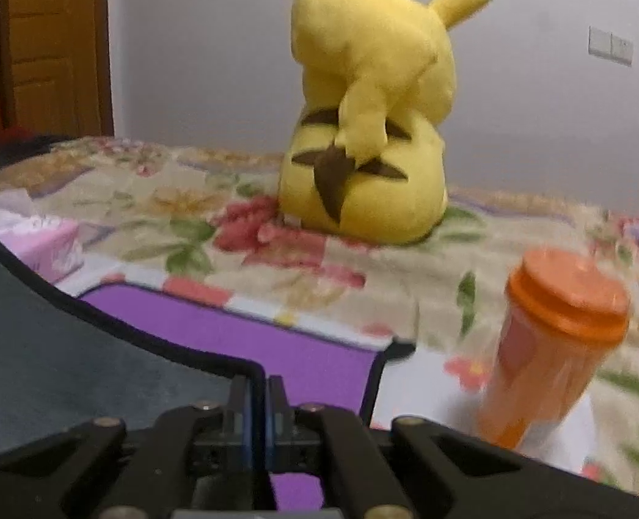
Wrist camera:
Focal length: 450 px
Operator: Who's farther from the camera here, the grey underside at (24, 356) or the point at (30, 62)?
Robot: It would be the point at (30, 62).
Operator: Any idea how far the point at (390, 217) is from the orange lidded cup at (556, 356)? No need to be exact.
Robot: It's about 38 centimeters.
Operator: Kindly provide the distance between the point at (30, 62) and the grey underside at (24, 356). No need to be exact.
Robot: ~168 centimeters
Operator: Camera-to-orange lidded cup at (556, 356) range? No need to be exact.
Robot: Depth: 22 centimeters.
